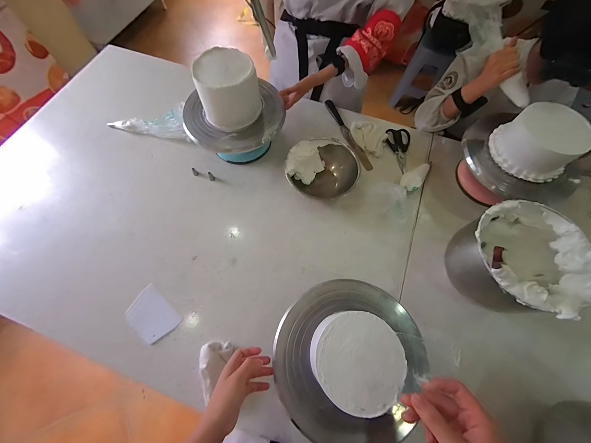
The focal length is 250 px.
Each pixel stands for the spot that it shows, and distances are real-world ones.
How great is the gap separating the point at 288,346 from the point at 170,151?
2.308 ft

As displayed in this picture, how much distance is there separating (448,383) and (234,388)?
308 millimetres

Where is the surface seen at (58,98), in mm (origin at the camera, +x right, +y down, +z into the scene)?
(-846, -440, 892)

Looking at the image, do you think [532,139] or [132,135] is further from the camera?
[132,135]

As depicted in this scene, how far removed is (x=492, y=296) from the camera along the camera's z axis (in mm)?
512

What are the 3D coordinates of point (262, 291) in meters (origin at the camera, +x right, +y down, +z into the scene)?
(-0.089, 0.186, 0.664)

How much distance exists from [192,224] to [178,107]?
0.386 m

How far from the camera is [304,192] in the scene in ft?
2.577

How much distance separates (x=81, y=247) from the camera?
0.689 m

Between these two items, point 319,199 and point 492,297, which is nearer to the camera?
point 492,297

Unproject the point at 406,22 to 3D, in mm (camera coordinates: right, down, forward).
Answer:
(845, -1524, 1898)

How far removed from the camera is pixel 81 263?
672 mm

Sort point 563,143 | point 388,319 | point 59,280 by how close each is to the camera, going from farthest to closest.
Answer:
point 59,280 > point 563,143 > point 388,319

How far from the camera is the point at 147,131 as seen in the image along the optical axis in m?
0.835

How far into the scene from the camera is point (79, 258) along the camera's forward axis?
678 millimetres

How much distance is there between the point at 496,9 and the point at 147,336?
1155 millimetres

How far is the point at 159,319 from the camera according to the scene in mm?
614

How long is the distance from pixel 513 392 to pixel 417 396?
0.530 m

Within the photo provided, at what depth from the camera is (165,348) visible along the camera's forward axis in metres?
0.583

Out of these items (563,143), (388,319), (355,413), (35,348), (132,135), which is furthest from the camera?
(35,348)

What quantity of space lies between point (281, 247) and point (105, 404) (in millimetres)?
1162

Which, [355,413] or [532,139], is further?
[532,139]

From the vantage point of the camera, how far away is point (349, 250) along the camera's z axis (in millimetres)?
710
